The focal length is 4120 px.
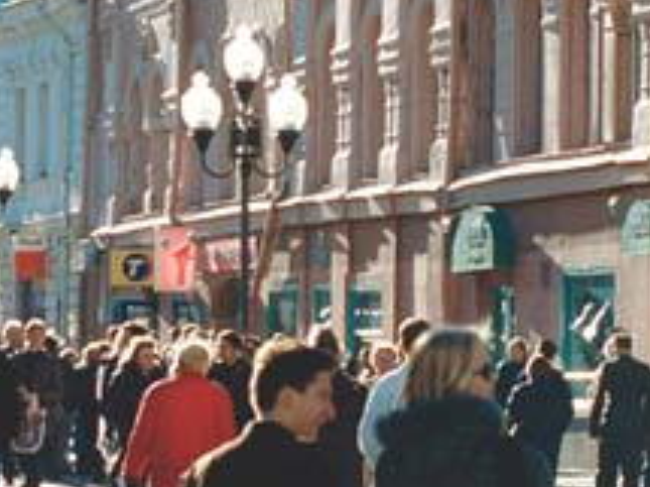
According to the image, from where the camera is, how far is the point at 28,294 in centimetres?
6576

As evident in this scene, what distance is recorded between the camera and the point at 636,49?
136 ft

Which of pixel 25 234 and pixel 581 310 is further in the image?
pixel 25 234

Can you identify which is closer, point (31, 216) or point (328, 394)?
point (328, 394)

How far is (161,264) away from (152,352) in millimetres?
22914

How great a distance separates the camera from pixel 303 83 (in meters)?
52.1

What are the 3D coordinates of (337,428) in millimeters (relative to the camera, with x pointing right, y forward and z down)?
(68, 23403, 1046)

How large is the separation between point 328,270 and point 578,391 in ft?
30.5

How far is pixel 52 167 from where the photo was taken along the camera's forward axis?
64899mm

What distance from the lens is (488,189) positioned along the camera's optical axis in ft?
148

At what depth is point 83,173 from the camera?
62636 mm

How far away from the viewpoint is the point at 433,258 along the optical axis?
46.9 metres

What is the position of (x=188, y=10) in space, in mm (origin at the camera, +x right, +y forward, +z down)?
(-1880, 56973, -3217)

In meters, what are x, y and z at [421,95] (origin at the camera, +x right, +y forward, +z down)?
(1.12, 47.72, -1.71)

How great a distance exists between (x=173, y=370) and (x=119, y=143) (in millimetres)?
37719

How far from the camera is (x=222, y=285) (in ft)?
183

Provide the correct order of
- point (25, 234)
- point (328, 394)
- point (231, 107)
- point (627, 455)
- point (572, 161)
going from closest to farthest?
1. point (328, 394)
2. point (627, 455)
3. point (572, 161)
4. point (231, 107)
5. point (25, 234)

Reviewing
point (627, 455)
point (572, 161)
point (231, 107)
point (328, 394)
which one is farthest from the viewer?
point (231, 107)

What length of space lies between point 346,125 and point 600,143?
873 cm

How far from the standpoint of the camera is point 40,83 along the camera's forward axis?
6539 cm

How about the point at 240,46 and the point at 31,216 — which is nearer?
the point at 240,46

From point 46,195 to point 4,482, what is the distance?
2567 centimetres

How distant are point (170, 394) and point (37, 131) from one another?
43.6 metres
